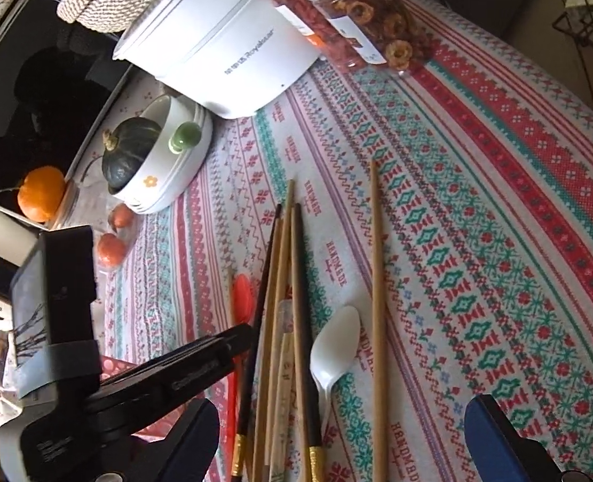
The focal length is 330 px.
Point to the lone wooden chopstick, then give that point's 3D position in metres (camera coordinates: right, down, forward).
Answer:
(378, 338), at (0.050, 0.060, 0.234)

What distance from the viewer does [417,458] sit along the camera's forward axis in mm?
188

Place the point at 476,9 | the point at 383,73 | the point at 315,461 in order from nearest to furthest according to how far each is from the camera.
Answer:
the point at 315,461 → the point at 383,73 → the point at 476,9

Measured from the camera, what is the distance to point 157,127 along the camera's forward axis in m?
0.49

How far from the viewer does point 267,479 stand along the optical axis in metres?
0.25

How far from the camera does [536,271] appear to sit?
0.606 feet

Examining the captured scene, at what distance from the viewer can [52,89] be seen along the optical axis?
1.780 ft

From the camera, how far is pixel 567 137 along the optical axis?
19.6 cm

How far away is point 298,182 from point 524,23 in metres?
0.59

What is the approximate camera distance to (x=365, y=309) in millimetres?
255

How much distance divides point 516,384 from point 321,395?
12.7 cm

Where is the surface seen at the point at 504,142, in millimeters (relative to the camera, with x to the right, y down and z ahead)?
(134, -69, 229)

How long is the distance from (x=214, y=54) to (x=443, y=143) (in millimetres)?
247

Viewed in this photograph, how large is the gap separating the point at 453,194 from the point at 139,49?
0.34m

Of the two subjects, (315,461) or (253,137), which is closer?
(315,461)

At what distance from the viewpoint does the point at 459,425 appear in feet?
0.59

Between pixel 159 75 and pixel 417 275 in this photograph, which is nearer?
pixel 417 275

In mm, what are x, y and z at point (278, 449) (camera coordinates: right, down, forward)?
(-15, 144, 248)
